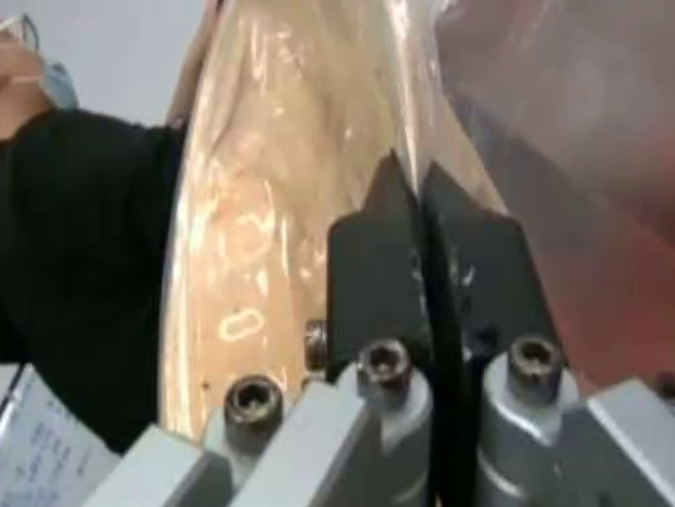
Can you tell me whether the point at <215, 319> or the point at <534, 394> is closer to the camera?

Looking at the point at <215, 319> and the point at <534, 394>, what sits nearer the lens is the point at <534, 394>.

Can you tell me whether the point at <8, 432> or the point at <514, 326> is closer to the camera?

Looking at the point at <8, 432> and the point at <514, 326>, what sits nearer the lens is the point at <514, 326>.

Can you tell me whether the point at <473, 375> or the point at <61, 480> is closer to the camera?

Looking at the point at <473, 375> and the point at <61, 480>, what sits nearer the lens is the point at <473, 375>.

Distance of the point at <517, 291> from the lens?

The range from the camera to the point at <517, 291> is 110 millimetres.

